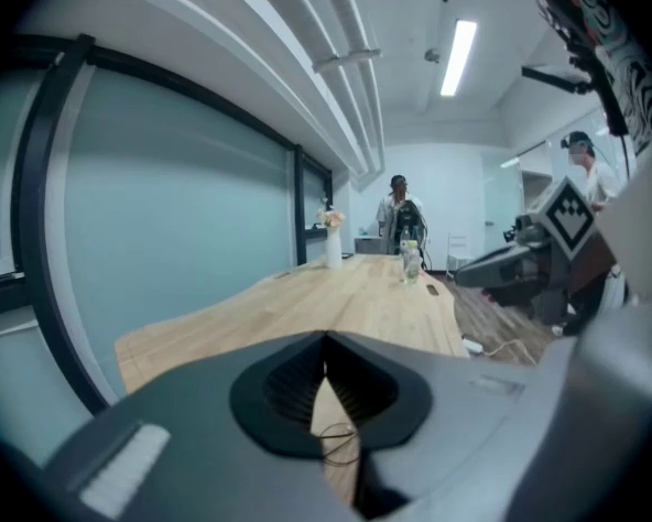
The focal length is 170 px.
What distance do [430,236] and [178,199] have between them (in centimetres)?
370.0

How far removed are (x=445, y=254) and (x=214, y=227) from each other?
3727mm

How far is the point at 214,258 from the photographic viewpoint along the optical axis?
86.2 centimetres

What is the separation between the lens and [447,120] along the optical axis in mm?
2394

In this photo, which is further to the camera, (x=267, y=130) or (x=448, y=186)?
(x=448, y=186)

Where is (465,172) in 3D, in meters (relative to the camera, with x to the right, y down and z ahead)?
(2.811, -1.748, 2.531)

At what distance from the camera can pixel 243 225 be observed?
105.2 centimetres

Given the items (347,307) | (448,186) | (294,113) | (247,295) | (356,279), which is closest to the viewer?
(347,307)

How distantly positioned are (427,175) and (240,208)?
11.357 ft

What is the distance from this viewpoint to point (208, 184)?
0.772 metres

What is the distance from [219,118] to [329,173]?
179.3 centimetres

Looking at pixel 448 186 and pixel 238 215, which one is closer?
pixel 238 215

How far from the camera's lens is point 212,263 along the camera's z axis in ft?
2.793

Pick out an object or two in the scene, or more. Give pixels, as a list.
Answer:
- strip light (456, 56)

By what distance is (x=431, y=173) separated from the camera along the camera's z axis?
2.792 m

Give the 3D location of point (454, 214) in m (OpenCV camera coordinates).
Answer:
(2.550, -0.905, 2.780)

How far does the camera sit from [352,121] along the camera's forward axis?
136.4 cm

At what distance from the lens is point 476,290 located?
2.173m
